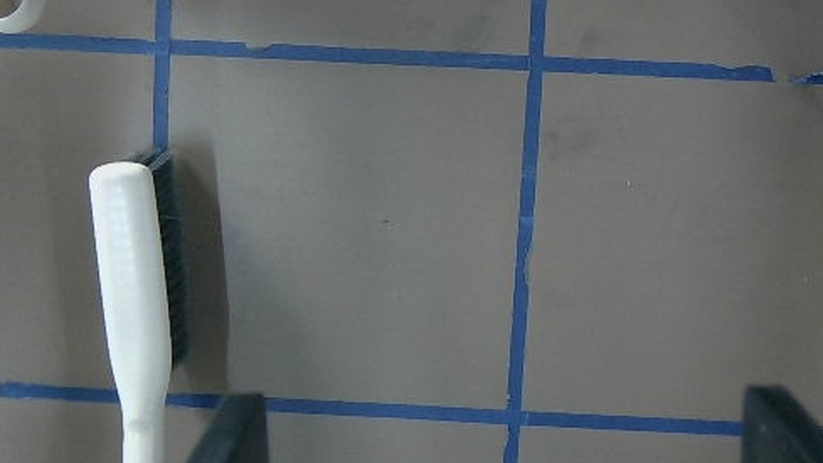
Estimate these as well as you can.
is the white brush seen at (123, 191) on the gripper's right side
no
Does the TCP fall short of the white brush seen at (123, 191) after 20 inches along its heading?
no
